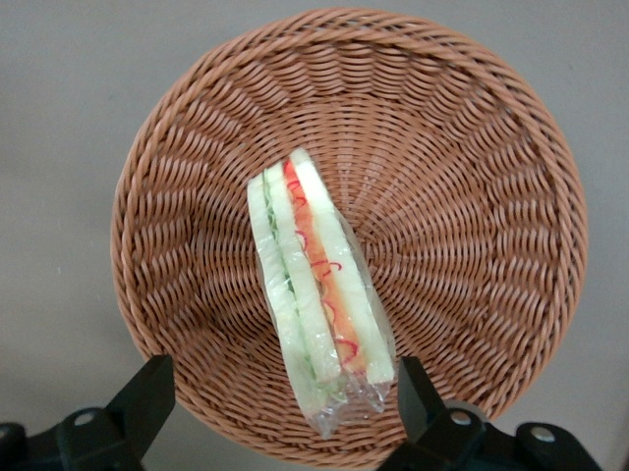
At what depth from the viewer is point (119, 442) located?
3.58 inches

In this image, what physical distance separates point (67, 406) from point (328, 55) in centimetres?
34.8

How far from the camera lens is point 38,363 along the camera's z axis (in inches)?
12.42

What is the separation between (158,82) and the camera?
0.883ft

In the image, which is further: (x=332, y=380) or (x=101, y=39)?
(x=101, y=39)

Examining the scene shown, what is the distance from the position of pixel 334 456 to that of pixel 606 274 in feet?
0.807

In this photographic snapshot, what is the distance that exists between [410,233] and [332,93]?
4.32 inches

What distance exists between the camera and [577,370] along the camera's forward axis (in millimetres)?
307

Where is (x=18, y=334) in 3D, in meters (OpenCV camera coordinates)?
(-0.245, 0.077, 0.311)

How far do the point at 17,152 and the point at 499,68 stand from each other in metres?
0.332

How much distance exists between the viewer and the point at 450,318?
11.21 inches

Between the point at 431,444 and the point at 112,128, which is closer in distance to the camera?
the point at 431,444

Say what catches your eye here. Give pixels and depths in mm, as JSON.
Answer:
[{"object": "sandwich", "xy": [315, 285], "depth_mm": 198}, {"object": "basket", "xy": [473, 195], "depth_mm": 266}]

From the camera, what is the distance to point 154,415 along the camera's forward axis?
131 mm

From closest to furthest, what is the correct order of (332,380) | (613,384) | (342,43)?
(332,380), (342,43), (613,384)

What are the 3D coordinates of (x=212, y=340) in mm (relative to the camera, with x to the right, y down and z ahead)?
(-79, 76, 287)

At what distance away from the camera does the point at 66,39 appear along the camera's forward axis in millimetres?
265

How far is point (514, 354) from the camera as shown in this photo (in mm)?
252
